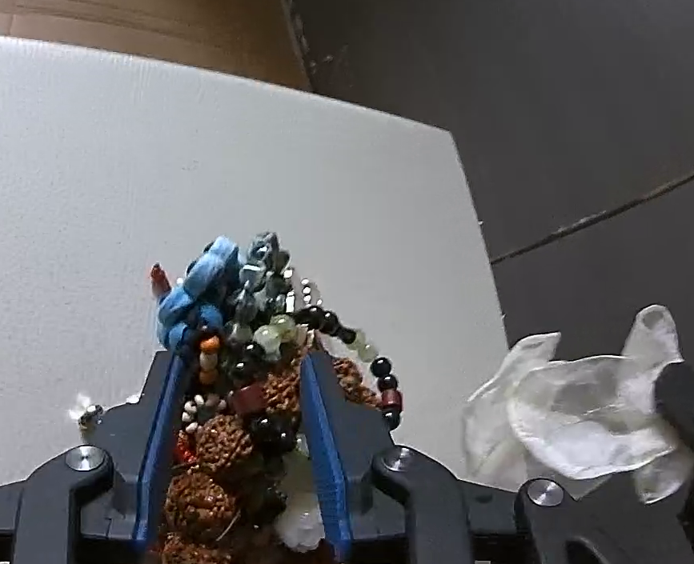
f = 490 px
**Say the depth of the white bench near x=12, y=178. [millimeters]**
119 millimeters

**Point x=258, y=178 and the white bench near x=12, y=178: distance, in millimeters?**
91 millimeters

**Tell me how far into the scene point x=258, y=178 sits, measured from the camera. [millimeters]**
183 millimeters

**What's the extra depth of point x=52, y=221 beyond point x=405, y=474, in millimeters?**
45 millimeters

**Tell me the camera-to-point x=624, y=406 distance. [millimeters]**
138 millimeters

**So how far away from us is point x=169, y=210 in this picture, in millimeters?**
154 millimeters

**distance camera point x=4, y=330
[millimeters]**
110 millimeters

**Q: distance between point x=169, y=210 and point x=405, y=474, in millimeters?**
116 millimeters

